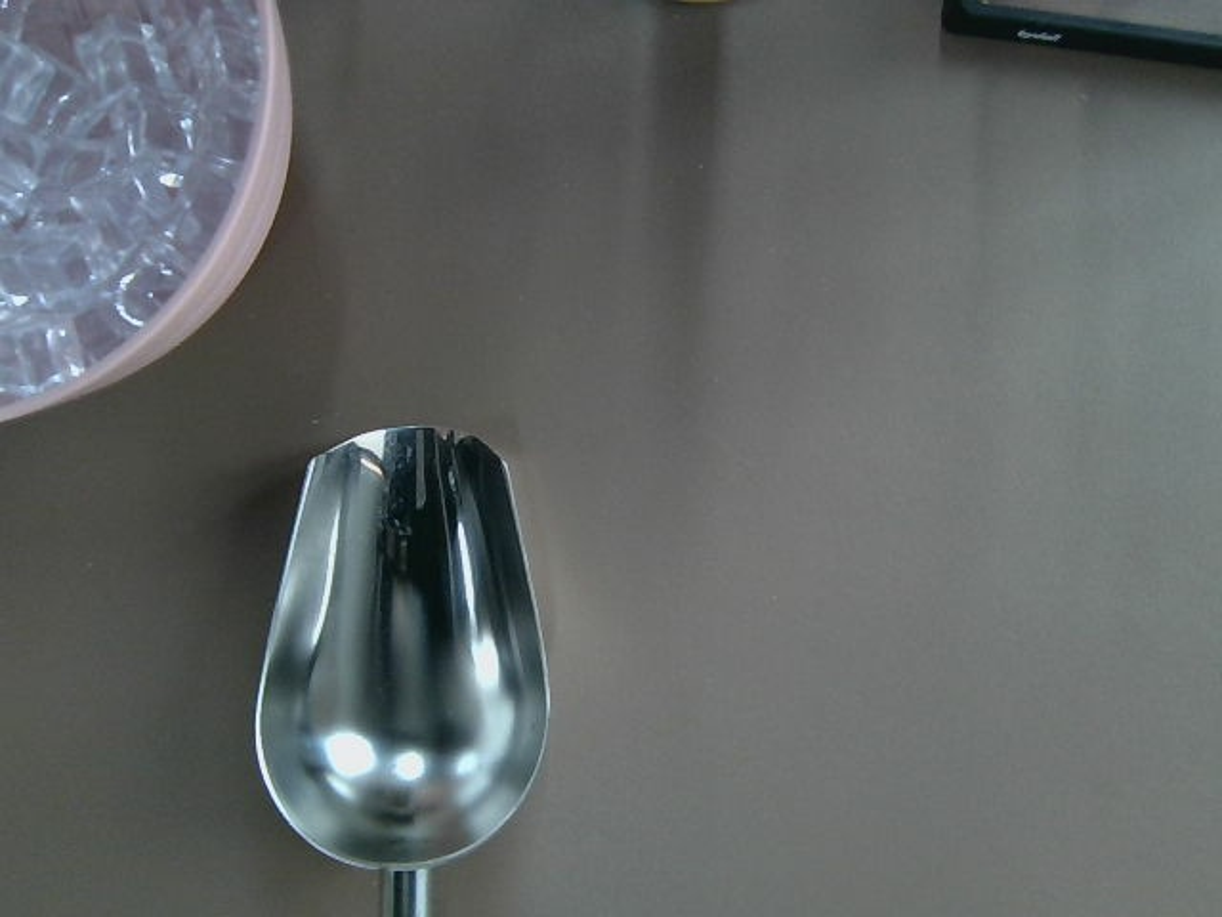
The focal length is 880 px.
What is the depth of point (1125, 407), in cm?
34.3
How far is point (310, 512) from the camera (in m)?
0.31
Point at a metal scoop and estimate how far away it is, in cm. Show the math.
Location: (401, 730)
Edges: (262, 672), (545, 672)
Size in pixels = 545 - 262 = 283 px
Physical size ≈ 9.6 cm
Distance from the camera = focal length × physical size / size in pixels = 880 × 9.6 / 283 = 29.9 cm
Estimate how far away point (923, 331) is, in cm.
33.9
